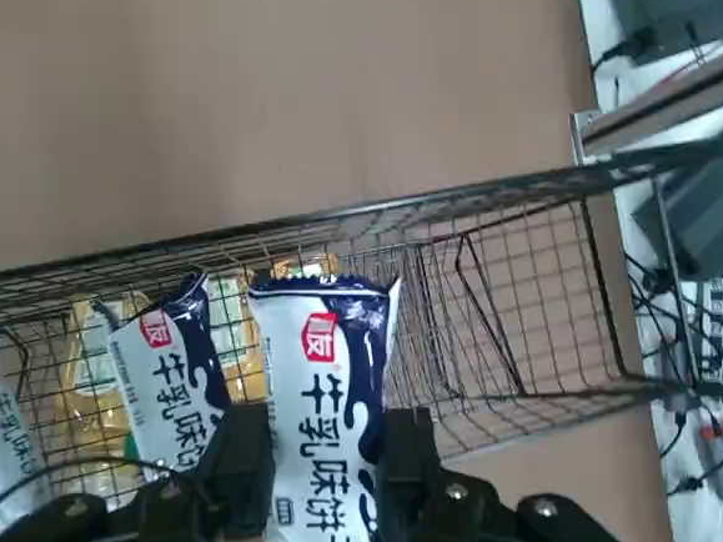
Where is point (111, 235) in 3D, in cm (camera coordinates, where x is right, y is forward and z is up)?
(-28.5, 54.9, 4.0)

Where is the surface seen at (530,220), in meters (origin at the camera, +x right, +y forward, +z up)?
(0.217, 0.622, 0.065)

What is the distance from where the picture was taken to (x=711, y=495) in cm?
64.2

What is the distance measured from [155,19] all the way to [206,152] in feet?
0.54

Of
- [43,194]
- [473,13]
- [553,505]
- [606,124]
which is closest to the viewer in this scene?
[553,505]

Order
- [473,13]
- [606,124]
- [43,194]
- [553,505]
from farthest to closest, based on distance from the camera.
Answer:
[473,13] > [606,124] > [43,194] > [553,505]

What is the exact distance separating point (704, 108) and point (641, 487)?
484mm

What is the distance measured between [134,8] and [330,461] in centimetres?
61.6

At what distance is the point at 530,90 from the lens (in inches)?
24.67

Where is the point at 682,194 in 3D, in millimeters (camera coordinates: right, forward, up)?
(411, 614, 98)

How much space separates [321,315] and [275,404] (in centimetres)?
2.6

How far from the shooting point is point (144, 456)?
0.645 ft

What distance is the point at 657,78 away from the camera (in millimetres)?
652

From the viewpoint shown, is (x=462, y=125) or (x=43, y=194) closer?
(x=43, y=194)

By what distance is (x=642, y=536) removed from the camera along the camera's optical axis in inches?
25.00

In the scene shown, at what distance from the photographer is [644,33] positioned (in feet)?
2.03

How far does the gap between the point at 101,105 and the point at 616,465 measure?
0.78 metres

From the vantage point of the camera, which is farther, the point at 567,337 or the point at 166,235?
the point at 567,337

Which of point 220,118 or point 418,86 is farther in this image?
point 418,86

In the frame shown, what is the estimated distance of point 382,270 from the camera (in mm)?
591

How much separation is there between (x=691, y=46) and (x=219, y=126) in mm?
602

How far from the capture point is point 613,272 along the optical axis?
25.11 inches

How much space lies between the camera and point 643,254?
645 mm
